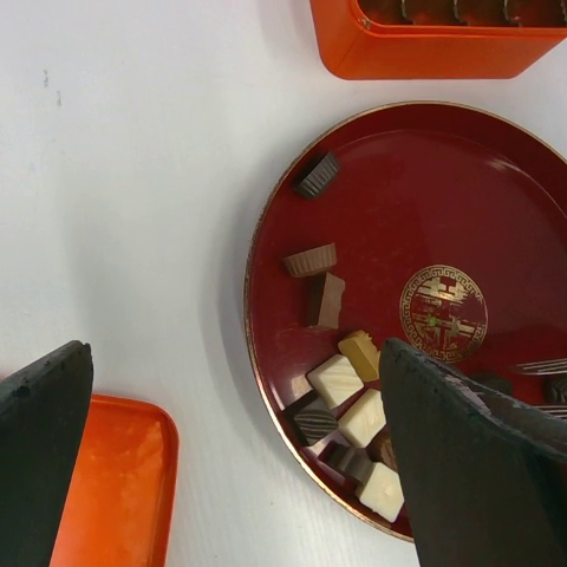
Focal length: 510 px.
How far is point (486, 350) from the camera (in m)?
0.362
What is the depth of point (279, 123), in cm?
36.3
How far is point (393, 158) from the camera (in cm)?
37.5
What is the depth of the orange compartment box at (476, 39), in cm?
37.2
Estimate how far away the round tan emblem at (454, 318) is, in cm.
37.8
